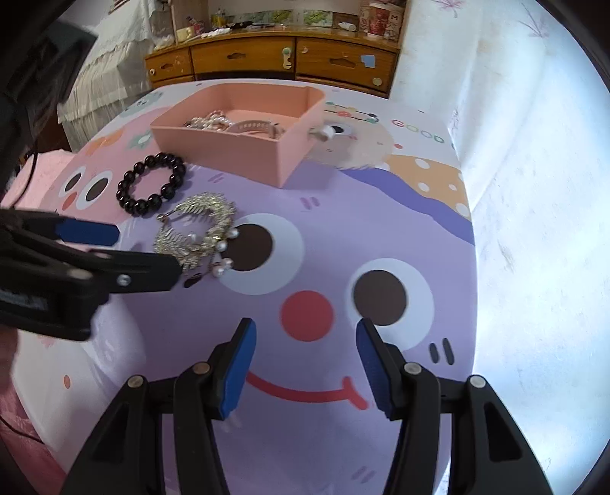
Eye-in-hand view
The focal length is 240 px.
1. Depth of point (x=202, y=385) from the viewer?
6.6 cm
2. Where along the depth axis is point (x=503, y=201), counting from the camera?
13.3 cm
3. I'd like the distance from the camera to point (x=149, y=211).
18.1 cm
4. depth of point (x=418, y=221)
18.6 cm
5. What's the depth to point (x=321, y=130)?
19.2 cm
